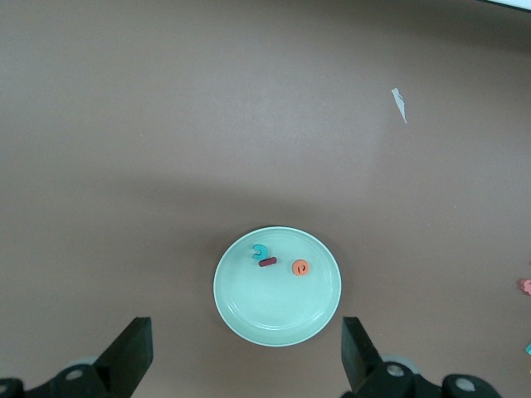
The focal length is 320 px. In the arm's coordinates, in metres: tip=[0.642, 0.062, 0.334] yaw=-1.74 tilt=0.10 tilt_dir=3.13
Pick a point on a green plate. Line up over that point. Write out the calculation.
Green plate: pixel (274, 311)
Where the gripper would land: (257, 201)
Error right in the image: about 0.022 m
Error up in the image: about -0.182 m
Image right, in the arm's axes = (cos(yaw), sin(yaw)) = (cos(-1.74), sin(-1.74)) = (-0.168, -0.986)
Image up, in the arm's axes = (-sin(yaw), cos(yaw)) = (0.986, -0.168)
Move = error right * image right + error up * image up = 0.022 * (-0.168, -0.986) + (-0.182) * (0.986, -0.168) = (-0.183, 0.009) m
Target = tip + move = (0.642, 0.062) + (-0.183, 0.009) = (0.459, 0.071) m
Length of the move = sqrt((-0.183)^2 + 0.009^2) = 0.183 m
Already lined up (within 0.02 m)? 0.183 >= 0.02, so no
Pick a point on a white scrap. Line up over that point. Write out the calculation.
White scrap: pixel (401, 104)
Where the gripper would land: (257, 201)
Error right in the image: about 0.220 m
Error up in the image: about 0.142 m
Image right, in the arm's axes = (cos(yaw), sin(yaw)) = (cos(-1.74), sin(-1.74)) = (-0.168, -0.986)
Image up, in the arm's axes = (-sin(yaw), cos(yaw)) = (0.986, -0.168)
Move = error right * image right + error up * image up = 0.220 * (-0.168, -0.986) + 0.142 * (0.986, -0.168) = (0.103, -0.241) m
Target = tip + move = (0.642, 0.062) + (0.103, -0.241) = (0.745, -0.179) m
Length of the move = sqrt(0.103^2 + (-0.241)^2) = 0.262 m
Already lined up (within 0.02 m)? 0.262 >= 0.02, so no
